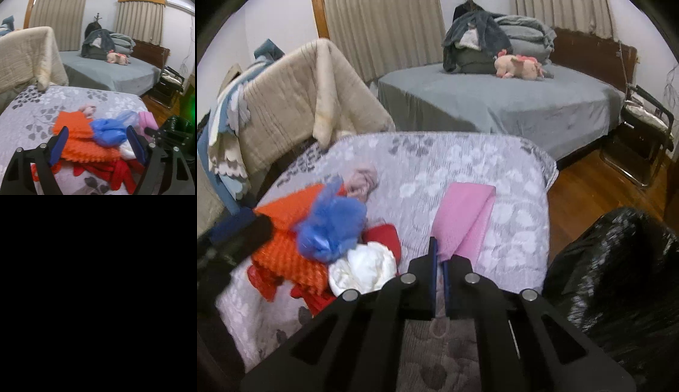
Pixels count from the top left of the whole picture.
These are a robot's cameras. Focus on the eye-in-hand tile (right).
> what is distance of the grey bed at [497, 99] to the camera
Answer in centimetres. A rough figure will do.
54 cm.
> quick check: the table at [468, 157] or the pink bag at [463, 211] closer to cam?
The pink bag.
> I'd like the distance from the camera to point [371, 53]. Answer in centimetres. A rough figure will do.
163 cm.
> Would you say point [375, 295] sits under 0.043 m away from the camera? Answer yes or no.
No.
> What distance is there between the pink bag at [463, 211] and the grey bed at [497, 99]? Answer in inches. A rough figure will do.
22 in.
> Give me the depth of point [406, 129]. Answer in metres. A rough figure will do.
1.21 m.
